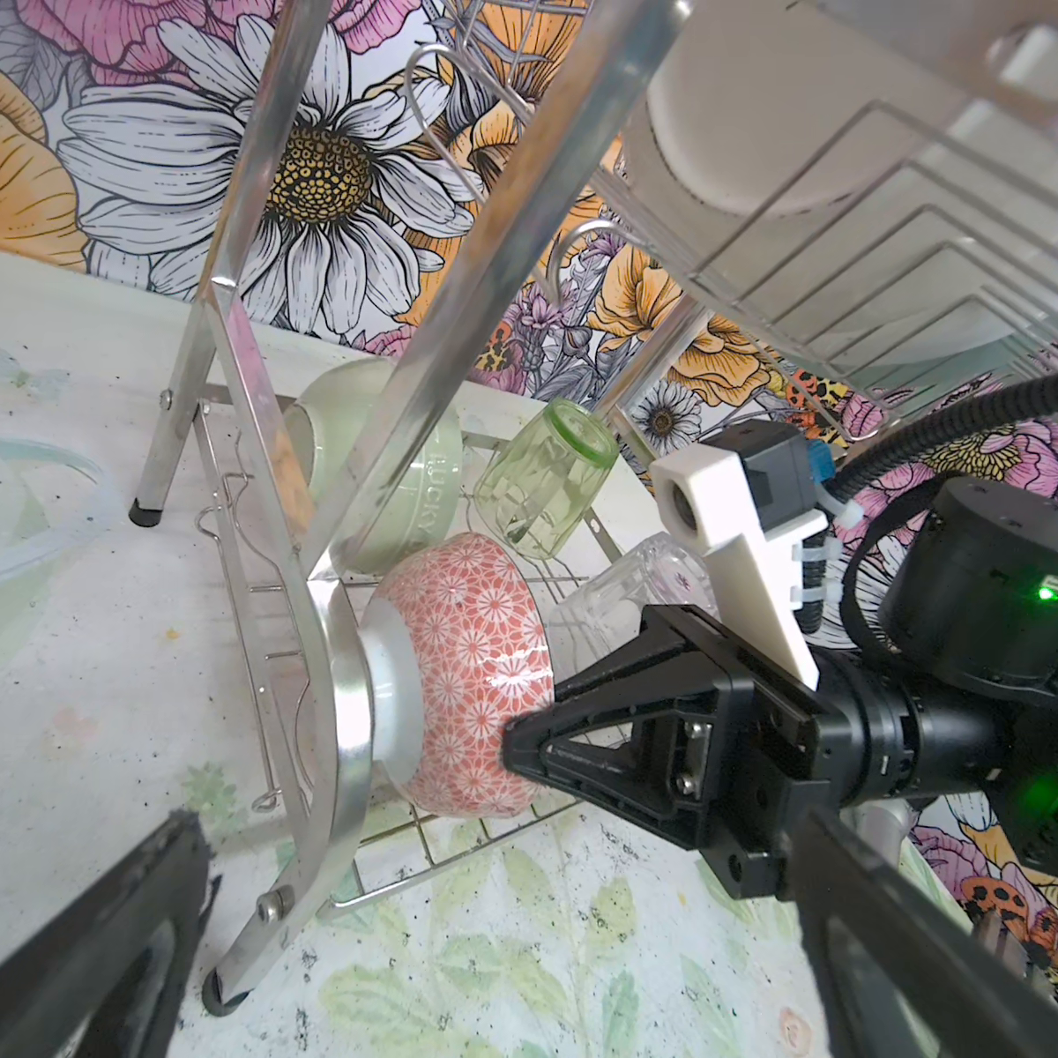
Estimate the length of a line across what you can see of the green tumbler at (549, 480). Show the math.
Physical size ≈ 7.9 cm
Opposite edges: (499, 448), (591, 507)
Size in the image = sqrt((591 - 499)^2 + (507 - 448)^2) = 109 px
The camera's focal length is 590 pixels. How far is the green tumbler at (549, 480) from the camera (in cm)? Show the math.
Distance from the camera = focal length * physical size / size in the image = 590 * 7.9 / 109 = 42.8 cm
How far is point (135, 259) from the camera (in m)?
0.49
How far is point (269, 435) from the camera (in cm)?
21.9
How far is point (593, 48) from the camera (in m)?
0.11
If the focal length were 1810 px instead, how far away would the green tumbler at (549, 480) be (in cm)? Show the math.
Distance from the camera = focal length * physical size / size in the image = 1810 * 7.9 / 109 = 131.2 cm
